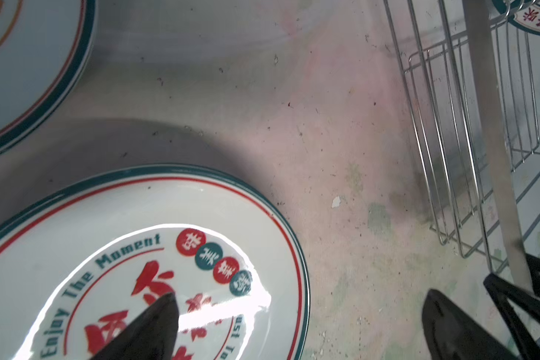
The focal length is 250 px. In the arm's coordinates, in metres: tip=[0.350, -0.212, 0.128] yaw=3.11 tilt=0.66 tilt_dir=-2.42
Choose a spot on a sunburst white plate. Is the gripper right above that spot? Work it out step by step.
Sunburst white plate: pixel (29, 68)
Going straight down, the gripper lands at: (229, 231)
Error right in the picture: about -0.094 m
Error up in the picture: about 0.089 m
Picture right, in the arm's axes = (cos(yaw), sin(yaw)) = (cos(3.11), sin(3.11)) = (-1.000, 0.032)
Picture up, in the arm's axes = (-sin(yaw), cos(yaw)) = (-0.032, -1.000)
Move = error right * picture right + error up * picture up = -0.094 * (-1.000, 0.032) + 0.089 * (-0.032, -1.000) = (0.091, -0.092) m
Goal = tip + move = (0.350, -0.212) + (0.091, -0.092) = (0.441, -0.304) m
Length of the move = sqrt(0.091^2 + (-0.092)^2) = 0.129 m
Lined up (within 0.02 m)? 0.129 >= 0.02, so no
